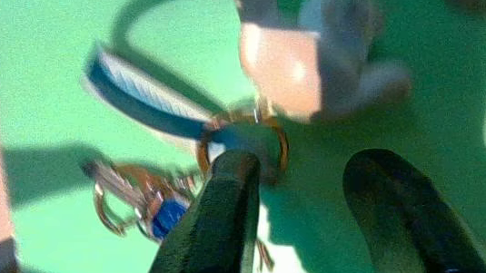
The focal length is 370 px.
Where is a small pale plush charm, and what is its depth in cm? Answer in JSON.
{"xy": [310, 69], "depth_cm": 9.1}
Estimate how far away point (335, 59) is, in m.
0.090
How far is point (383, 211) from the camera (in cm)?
7.8
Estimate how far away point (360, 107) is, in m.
0.104
